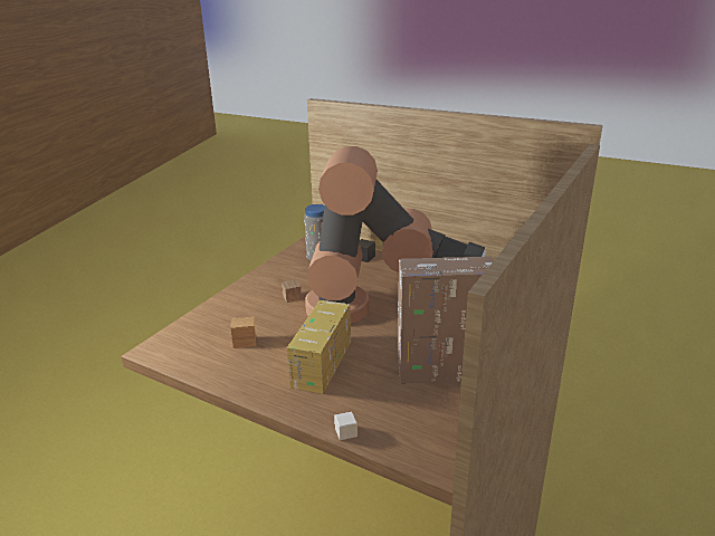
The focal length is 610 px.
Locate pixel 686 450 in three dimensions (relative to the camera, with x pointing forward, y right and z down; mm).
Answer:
(2147, 1130, 629)

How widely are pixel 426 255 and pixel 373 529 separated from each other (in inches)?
39.99

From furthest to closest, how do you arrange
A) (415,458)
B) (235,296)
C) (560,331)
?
(235,296)
(560,331)
(415,458)

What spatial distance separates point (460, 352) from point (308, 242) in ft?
1.929

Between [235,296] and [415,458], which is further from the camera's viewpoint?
[235,296]

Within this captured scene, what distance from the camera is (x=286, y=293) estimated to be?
1.373 m

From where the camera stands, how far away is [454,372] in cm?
110.8

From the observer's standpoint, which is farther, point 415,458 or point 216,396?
point 216,396

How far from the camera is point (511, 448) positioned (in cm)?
110.4

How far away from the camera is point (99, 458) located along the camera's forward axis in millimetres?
2126

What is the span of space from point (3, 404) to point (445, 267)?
7.044 ft

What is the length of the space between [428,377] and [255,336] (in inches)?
14.03

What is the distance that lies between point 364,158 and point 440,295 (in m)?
0.331

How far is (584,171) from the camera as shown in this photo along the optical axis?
1.157 meters

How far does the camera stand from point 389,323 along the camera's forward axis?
1.300 metres

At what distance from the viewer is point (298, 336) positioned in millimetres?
1096

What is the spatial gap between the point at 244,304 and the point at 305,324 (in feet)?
0.975

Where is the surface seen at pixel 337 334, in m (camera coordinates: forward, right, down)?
(1.139, -0.037, 0.125)

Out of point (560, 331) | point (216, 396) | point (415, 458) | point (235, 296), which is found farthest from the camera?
point (235, 296)

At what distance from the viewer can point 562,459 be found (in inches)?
83.17

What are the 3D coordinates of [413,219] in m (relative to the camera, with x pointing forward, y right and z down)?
(1.295, 0.119, -0.103)

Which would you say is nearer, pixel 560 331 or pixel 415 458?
pixel 415 458

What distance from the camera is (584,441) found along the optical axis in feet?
7.180
